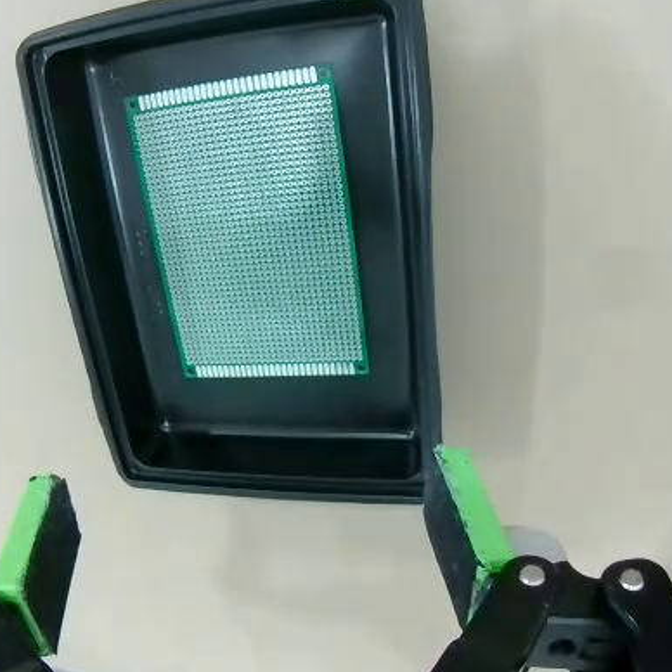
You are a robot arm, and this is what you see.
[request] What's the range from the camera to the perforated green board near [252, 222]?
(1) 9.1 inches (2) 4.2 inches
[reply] 1
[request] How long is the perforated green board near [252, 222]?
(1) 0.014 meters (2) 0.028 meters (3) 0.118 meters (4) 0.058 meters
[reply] 3
